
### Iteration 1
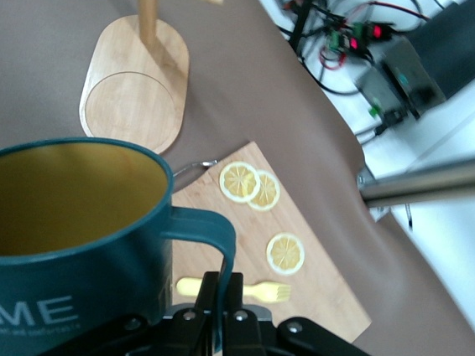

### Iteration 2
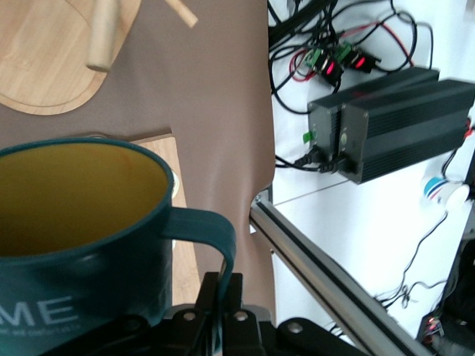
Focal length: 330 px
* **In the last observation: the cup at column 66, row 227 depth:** 16 centimeters.
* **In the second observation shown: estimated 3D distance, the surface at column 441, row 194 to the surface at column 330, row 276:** 48 centimeters.
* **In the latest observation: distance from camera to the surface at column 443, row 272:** 105 centimeters.
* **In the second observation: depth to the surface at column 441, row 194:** 73 centimeters.
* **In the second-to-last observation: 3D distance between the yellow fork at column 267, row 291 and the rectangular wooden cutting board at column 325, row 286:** 9 centimeters.
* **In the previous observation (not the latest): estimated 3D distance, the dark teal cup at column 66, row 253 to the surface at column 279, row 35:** 53 centimeters.
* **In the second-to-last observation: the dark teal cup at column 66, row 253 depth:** 9 centimeters.
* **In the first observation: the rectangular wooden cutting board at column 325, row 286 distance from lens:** 47 centimeters.
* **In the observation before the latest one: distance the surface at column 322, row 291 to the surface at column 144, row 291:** 40 centimeters.
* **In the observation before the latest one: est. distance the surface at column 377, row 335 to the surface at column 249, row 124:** 38 centimeters.
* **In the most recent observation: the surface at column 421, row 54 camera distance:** 60 centimeters.
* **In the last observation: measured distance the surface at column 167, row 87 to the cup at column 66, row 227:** 30 centimeters.
